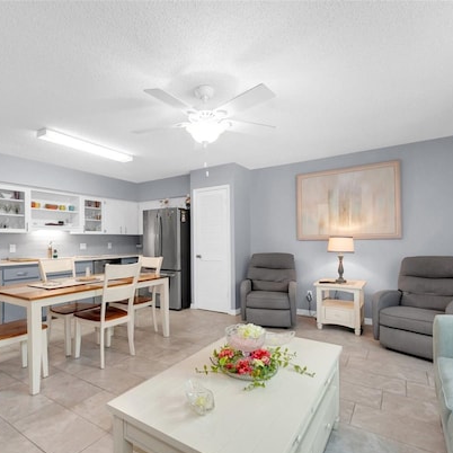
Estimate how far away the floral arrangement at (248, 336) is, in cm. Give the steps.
Edges: (225, 338), (265, 338)
Actual size: about 21.7 cm
Size in pixels = 265 - 225 = 40 px
Focal length: about 300 px
Distance = focal length * actual size / size in pixels = 300 * 21.7 / 40 = 162.8 cm
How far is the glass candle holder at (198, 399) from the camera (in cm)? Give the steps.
Edges: (198, 378), (198, 415)
Actual size: about 15.2 cm
Size in pixels = 415 - 378 = 37 px
Distance = focal length * actual size / size in pixels = 300 * 15.2 / 37 = 123.2 cm
